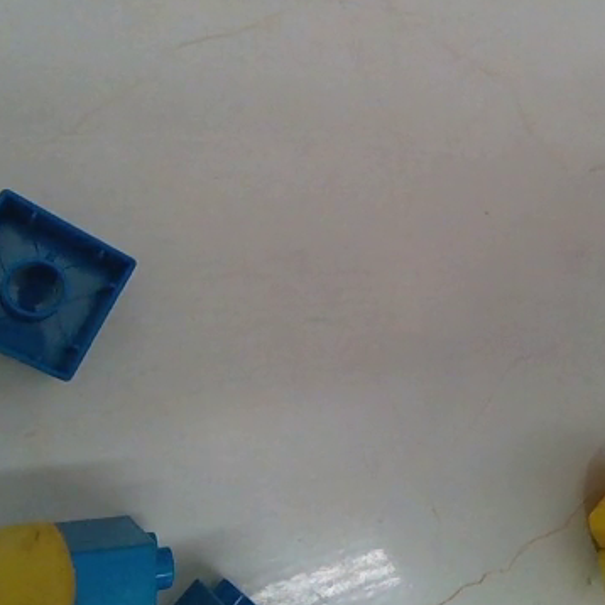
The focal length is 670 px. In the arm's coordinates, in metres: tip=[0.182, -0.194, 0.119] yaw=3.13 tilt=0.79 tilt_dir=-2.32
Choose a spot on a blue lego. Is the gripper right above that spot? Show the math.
Blue lego: pixel (29, 291)
Going straight down, the gripper lands at: (187, 474)
Error right in the picture ≈ -0.041 m
Error up in the picture ≈ 0.046 m
Picture right, in the arm's axes = (cos(yaw), sin(yaw)) = (cos(3.13), sin(3.13)) = (-1.000, 0.012)
Picture up, in the arm's axes = (-sin(yaw), cos(yaw)) = (-0.012, -1.000)
Move = error right * picture right + error up * picture up = -0.041 * (-1.000, 0.012) + 0.046 * (-0.012, -1.000) = (0.040, -0.046) m
New position = tip + move = (0.182, -0.194) + (0.040, -0.046) = (0.222, -0.240) m
Length of the move = sqrt(0.040^2 + (-0.046)^2) = 0.061 m
Lined up (within 0.02 m)? 0.061 >= 0.02, so no
